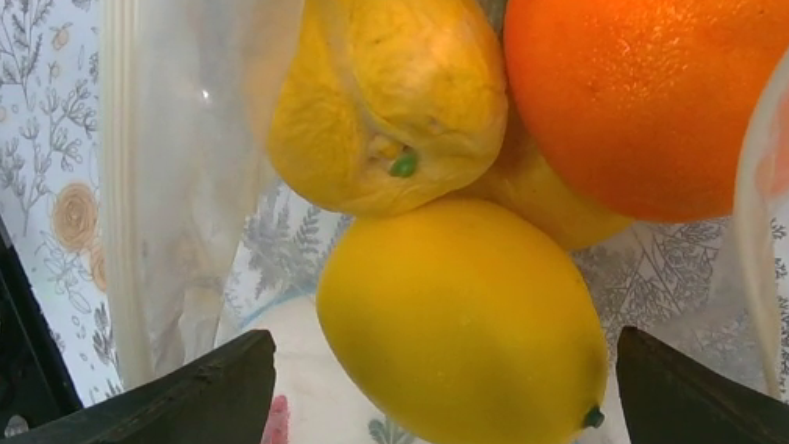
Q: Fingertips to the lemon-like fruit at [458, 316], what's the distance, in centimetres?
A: I'd put it at 1.3 centimetres.
